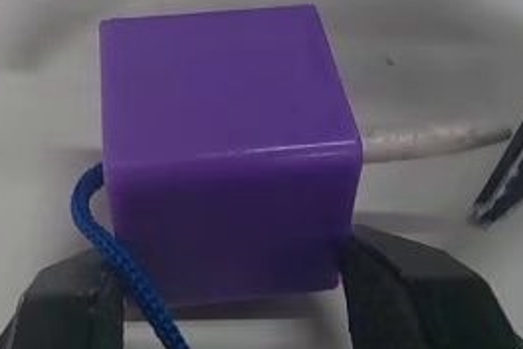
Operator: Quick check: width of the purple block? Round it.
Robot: 0.03 metres, roughly.
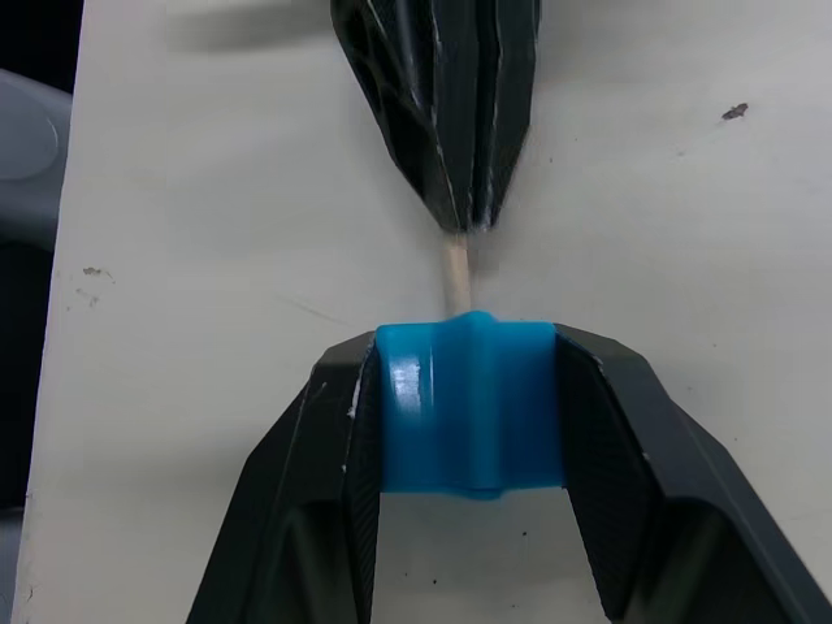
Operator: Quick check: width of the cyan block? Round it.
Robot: 0.03 metres, roughly.
